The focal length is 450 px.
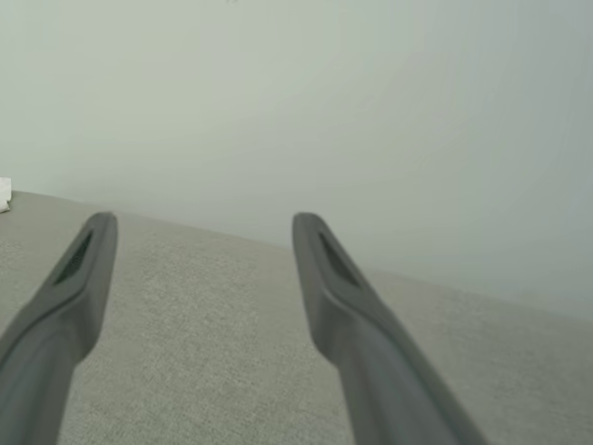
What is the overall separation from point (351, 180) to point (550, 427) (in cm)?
37.1

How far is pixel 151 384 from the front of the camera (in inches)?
10.76

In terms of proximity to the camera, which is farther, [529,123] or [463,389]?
[529,123]

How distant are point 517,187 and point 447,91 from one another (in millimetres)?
135

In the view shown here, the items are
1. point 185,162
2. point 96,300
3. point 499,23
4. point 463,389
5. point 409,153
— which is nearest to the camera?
point 96,300

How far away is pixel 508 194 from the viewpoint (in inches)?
22.26

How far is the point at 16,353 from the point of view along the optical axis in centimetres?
6.3

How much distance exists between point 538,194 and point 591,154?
6.4 cm

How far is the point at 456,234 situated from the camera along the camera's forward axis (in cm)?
60.0

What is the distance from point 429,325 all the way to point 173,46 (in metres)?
0.493

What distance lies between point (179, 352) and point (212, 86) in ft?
1.401

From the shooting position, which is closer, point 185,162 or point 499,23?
point 499,23

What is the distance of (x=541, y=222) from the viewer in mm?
568

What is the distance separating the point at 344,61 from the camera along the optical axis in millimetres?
555

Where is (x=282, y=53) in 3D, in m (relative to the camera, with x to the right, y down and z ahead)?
(-0.018, -0.219, 0.571)

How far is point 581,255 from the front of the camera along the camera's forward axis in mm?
570

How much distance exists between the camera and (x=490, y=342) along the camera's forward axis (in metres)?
0.361

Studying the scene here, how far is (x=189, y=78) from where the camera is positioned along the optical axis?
62.1 cm

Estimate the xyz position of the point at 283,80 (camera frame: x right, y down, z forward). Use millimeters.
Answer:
(-17, -188, 585)

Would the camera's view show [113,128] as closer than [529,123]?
No

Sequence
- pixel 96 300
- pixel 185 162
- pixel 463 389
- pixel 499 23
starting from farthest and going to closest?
pixel 185 162 → pixel 499 23 → pixel 463 389 → pixel 96 300

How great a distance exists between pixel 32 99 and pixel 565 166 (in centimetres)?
80.7

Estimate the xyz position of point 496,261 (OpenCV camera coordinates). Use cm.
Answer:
(23.6, 4.5, 59.8)
